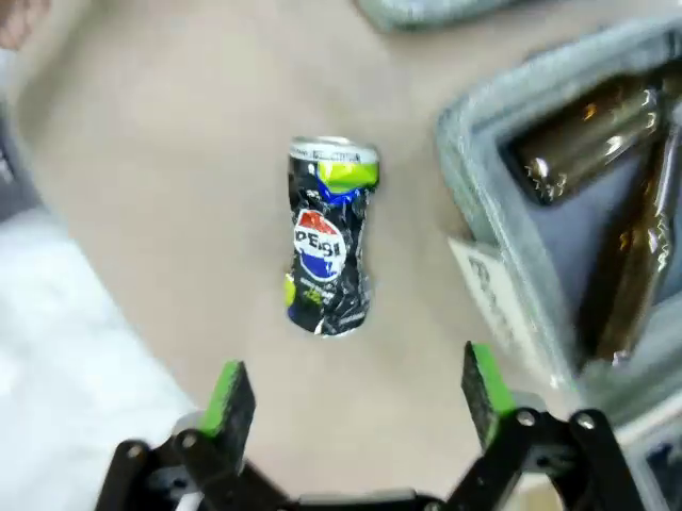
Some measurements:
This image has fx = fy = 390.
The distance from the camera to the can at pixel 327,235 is 24 centimetres.
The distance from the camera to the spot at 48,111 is 27 centimetres.
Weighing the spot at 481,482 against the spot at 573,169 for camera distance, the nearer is the spot at 481,482.
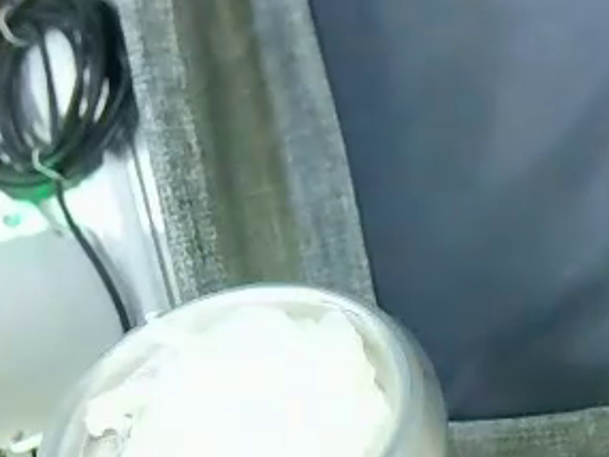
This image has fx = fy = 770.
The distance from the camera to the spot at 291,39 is 31 centimetres.
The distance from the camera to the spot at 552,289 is 28 centimetres.
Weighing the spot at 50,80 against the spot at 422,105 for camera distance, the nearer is the spot at 422,105.
